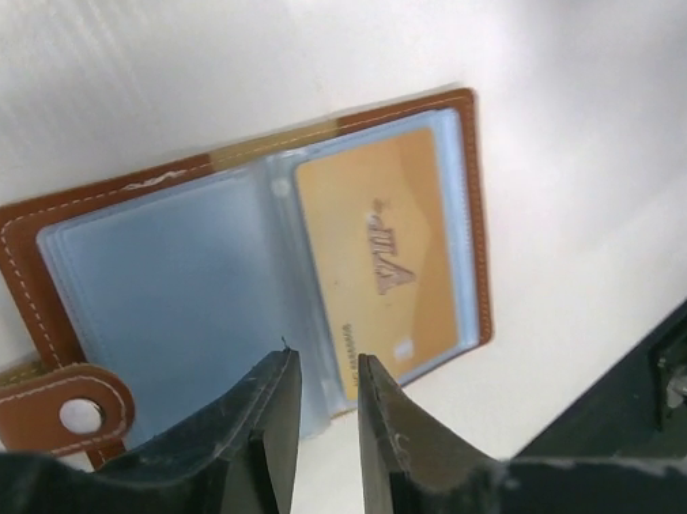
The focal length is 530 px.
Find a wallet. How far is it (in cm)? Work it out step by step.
Position in the image: (325, 241)
Edge pixels: (38, 350), (483, 235)
Size in the image = √((483 - 38)² + (350 - 235)²) = 460 px
Actual size ≈ 15.7 cm
Distance = focal length · actual size / size in the image = 530 · 15.7 / 460 = 18.1 cm
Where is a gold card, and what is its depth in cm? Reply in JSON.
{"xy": [370, 197], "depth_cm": 17.5}
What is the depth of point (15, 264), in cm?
12.9
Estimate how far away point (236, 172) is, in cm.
15.1
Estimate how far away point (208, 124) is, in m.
0.15
